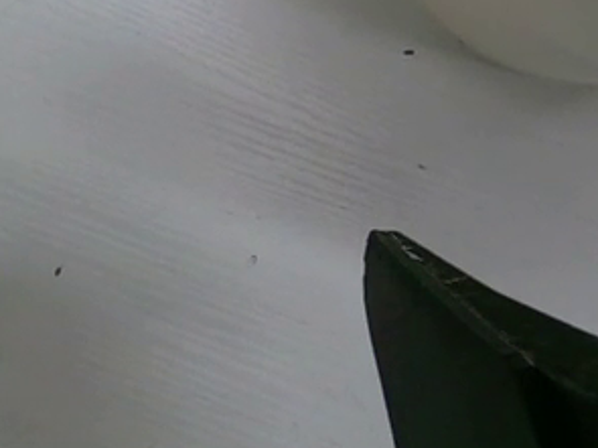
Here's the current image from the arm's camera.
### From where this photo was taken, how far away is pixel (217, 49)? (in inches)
Roughly 12 inches from the viewpoint.

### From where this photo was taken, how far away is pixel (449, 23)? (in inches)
Roughly 12 inches from the viewpoint.

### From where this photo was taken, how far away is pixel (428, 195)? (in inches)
Roughly 13 inches from the viewpoint.

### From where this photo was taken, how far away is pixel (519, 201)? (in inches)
Roughly 13 inches from the viewpoint.

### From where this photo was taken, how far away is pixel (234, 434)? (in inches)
Roughly 13 inches from the viewpoint.

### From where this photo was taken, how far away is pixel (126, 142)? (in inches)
Roughly 12 inches from the viewpoint.

